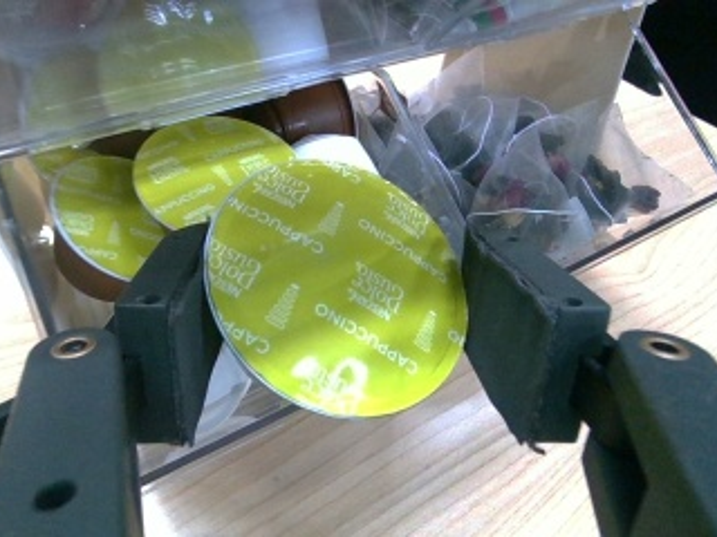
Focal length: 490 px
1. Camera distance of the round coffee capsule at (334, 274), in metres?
0.082
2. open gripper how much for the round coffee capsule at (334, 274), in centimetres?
4.8
